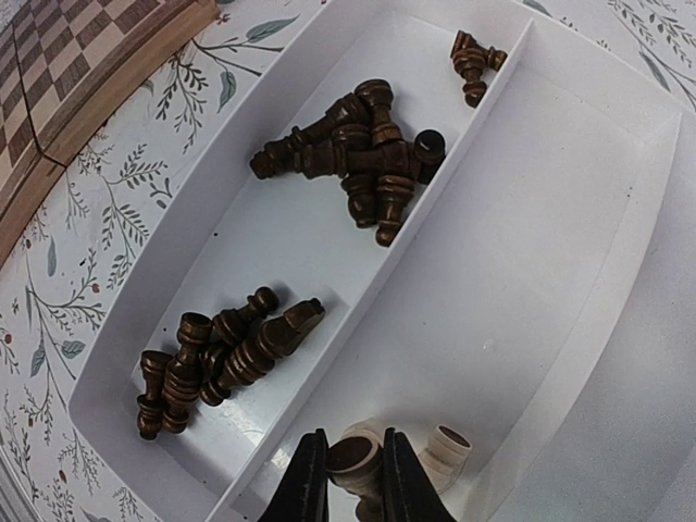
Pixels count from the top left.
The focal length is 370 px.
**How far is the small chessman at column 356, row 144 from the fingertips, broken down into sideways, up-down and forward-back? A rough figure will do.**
Right by 2 millimeters / up by 67 millimeters / forward by 88 millimeters.

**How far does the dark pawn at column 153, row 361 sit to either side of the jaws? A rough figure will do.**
Left by 86 millimeters.

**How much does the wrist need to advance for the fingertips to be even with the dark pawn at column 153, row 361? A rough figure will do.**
About 47 millimeters.

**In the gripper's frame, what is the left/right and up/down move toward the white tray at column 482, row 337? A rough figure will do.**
Right by 51 millimeters / up by 0 millimeters.

